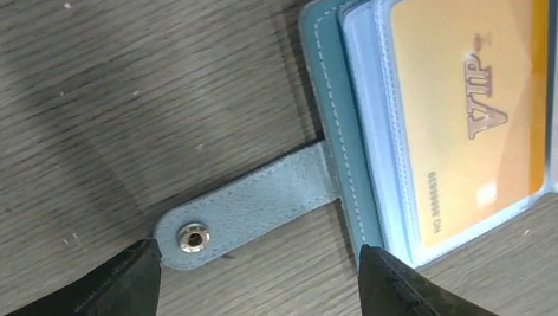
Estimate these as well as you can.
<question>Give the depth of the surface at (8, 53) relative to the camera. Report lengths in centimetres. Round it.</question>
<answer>12</answer>
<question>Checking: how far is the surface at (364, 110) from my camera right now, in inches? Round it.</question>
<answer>6</answer>
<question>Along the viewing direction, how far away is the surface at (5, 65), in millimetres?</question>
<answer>120</answer>
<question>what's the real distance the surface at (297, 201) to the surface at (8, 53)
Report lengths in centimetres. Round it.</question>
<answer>9</answer>
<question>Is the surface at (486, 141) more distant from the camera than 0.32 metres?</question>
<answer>No.</answer>
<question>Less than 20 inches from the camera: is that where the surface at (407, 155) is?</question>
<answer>Yes.</answer>
